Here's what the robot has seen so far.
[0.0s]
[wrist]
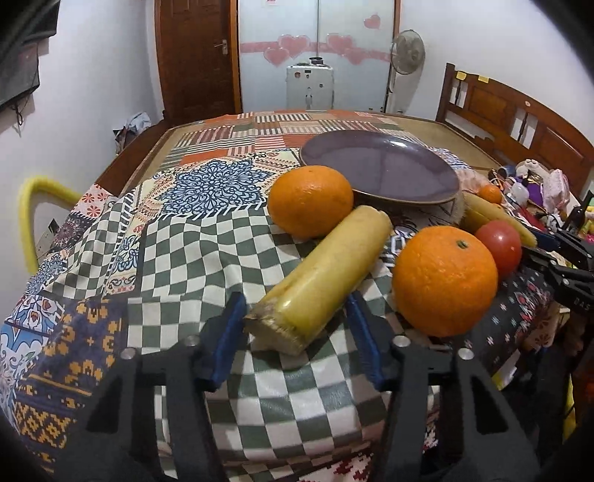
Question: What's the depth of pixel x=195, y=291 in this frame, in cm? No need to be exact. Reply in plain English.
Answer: Depth: 14 cm.

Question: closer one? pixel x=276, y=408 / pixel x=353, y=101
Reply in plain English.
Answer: Pixel x=276, y=408, it seems.

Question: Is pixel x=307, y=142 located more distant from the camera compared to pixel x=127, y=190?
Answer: no

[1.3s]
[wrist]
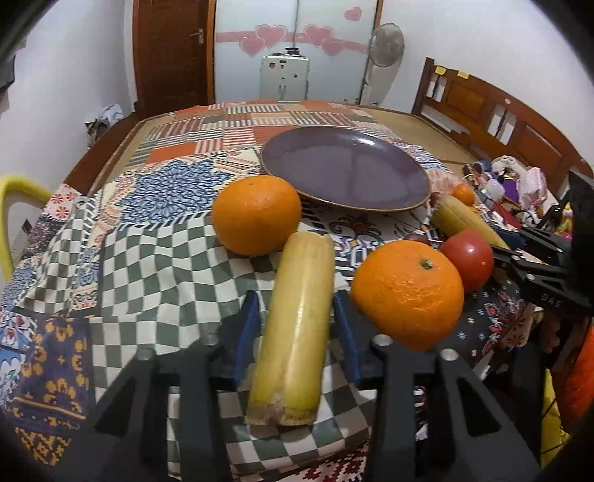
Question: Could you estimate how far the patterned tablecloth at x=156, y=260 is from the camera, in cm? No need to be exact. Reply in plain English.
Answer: Maybe 15 cm.

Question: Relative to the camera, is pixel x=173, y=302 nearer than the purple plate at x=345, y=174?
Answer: yes

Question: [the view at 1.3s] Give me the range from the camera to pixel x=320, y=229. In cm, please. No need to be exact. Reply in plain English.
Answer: 19 cm, roughly.

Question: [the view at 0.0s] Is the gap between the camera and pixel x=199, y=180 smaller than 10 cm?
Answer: no

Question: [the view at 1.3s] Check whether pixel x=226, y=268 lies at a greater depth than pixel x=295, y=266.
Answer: yes

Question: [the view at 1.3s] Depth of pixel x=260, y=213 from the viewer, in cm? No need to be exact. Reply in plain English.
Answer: The camera is 14 cm from pixel x=260, y=213.

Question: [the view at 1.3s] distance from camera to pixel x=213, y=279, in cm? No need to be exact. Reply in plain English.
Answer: Roughly 15 cm from the viewpoint.

